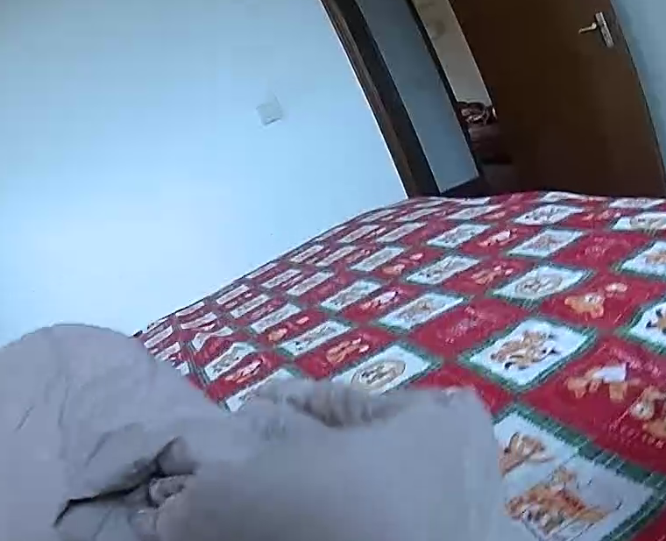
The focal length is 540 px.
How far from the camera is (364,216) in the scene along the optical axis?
137.4cm

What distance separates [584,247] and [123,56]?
2014mm

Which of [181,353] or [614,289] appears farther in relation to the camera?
[181,353]

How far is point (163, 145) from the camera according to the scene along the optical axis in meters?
2.07

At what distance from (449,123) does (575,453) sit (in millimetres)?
3928

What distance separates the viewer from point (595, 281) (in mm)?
474

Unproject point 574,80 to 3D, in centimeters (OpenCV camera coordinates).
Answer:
(104.5, -92.7, 218.2)

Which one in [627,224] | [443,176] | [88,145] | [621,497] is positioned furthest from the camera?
[443,176]

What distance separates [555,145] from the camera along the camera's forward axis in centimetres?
249.4

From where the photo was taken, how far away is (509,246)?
0.68 metres

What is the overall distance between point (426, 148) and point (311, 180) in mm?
1708

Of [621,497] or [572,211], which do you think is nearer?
[621,497]

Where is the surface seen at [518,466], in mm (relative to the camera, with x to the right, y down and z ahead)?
(108, 110, 285)

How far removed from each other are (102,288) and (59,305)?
185 mm

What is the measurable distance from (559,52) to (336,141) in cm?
109.9

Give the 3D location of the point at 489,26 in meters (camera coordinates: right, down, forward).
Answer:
(0.747, -1.288, 2.483)

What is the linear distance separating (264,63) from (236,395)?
6.369 feet

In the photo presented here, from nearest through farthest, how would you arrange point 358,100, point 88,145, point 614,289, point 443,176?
point 614,289 < point 88,145 < point 358,100 < point 443,176

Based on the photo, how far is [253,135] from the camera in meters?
2.20

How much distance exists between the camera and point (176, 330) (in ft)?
3.61

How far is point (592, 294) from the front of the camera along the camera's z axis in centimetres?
44.8

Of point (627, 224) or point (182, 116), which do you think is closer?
point (627, 224)

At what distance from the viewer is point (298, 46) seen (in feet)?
7.39
